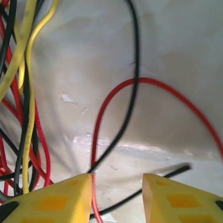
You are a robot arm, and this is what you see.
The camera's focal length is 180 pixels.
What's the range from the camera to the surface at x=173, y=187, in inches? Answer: around 2.9 in
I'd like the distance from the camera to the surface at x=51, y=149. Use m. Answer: around 0.139 m
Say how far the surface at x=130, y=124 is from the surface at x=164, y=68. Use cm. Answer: around 4.0 cm
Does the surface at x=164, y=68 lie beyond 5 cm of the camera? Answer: yes
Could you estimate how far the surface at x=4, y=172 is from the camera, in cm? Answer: around 12.8 cm
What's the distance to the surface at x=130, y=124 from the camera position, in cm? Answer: around 11.9 cm
